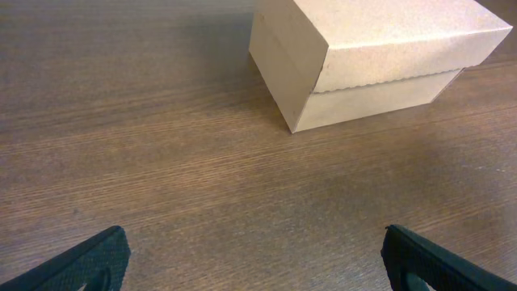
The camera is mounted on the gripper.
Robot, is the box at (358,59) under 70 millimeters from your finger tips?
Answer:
No
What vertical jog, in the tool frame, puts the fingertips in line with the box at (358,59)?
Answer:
45 millimeters up
